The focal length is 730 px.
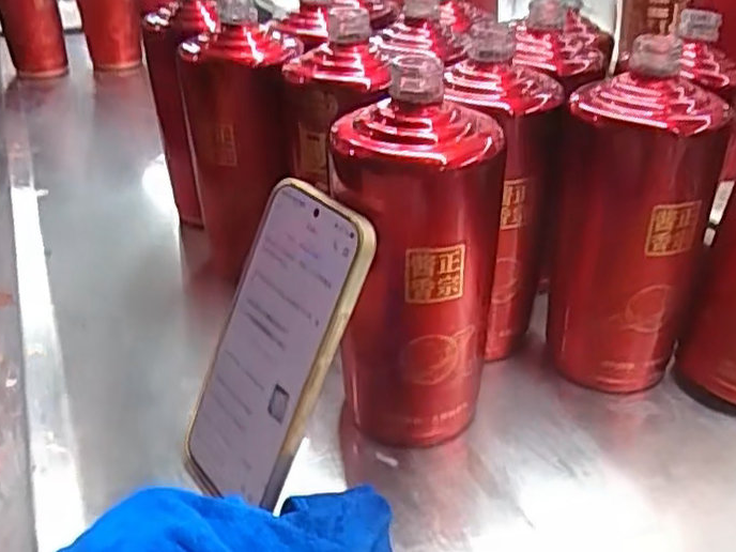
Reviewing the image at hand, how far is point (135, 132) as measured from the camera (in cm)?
111.6

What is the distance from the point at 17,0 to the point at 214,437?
82.3 cm

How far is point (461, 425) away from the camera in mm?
404

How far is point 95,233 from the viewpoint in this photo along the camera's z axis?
4.128 ft

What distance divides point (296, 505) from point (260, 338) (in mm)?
81

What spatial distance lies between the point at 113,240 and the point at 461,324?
3.338 ft

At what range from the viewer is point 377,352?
375mm

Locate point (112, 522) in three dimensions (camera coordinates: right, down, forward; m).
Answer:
(-0.112, 0.109, 0.327)

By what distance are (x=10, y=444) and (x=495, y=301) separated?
0.283m

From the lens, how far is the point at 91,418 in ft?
1.457

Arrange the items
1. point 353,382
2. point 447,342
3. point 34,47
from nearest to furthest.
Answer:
point 447,342, point 353,382, point 34,47

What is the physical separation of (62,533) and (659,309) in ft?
1.067

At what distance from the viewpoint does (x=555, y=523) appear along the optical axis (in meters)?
0.358

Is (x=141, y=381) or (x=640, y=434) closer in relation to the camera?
(x=640, y=434)

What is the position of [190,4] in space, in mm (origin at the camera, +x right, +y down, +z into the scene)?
(-130, -200, 545)

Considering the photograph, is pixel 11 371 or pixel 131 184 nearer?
pixel 11 371

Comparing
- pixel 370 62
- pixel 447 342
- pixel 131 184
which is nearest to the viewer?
pixel 447 342

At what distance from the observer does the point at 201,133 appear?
1.552 ft

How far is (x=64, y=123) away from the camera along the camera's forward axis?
3.681ft

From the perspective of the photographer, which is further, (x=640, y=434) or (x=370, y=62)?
(x=370, y=62)

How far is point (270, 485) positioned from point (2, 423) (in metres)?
0.174

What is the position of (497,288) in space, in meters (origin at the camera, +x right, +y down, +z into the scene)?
(0.077, 0.007, 0.428)

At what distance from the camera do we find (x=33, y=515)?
1.200 ft
